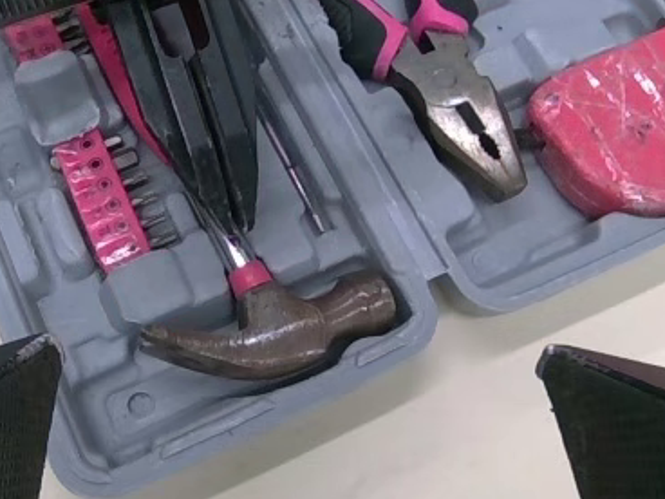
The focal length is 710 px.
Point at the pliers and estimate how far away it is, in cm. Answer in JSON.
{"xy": [421, 58], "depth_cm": 23.3}
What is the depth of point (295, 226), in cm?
21.7
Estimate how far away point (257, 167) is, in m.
0.203
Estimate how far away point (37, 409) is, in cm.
9.3
